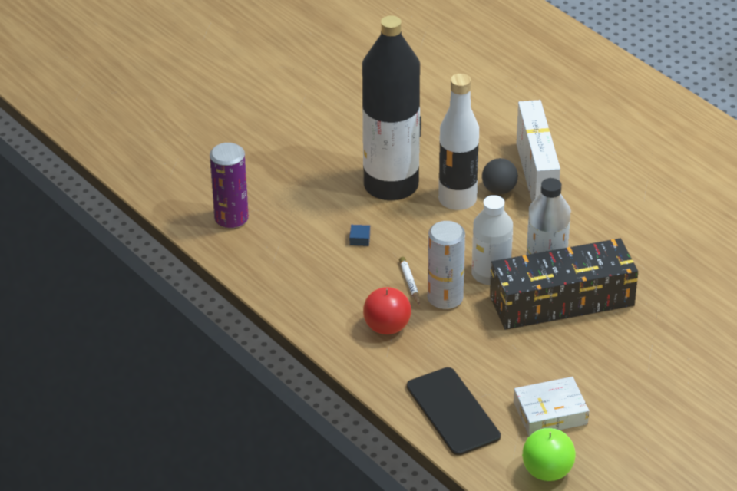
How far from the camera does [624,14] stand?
5.047m

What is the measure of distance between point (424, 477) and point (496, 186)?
2.902ft

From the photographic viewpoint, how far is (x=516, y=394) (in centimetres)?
288.9

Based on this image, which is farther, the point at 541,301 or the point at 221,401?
the point at 541,301

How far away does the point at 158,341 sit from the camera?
105.20 inches

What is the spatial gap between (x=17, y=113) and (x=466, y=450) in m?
1.057

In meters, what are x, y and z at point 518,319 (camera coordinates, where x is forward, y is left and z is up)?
(3.015, -0.219, -0.108)

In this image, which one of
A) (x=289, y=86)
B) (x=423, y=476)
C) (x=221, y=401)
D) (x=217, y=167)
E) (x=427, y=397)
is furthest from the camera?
(x=423, y=476)

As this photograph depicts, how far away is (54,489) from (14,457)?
127 millimetres

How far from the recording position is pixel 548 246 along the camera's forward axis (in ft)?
10.026

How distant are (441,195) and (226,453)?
0.726 meters

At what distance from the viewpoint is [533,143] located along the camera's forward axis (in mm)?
3210

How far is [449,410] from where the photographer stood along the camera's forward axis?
113.78 inches

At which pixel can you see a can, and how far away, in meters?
(446, 265), 2.993 meters

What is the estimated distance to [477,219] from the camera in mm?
3045

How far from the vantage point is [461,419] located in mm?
2878

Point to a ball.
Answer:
(500, 176)

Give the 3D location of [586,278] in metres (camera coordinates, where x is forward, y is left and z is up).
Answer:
(3.001, -0.315, -0.047)

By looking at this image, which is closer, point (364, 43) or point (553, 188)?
point (553, 188)
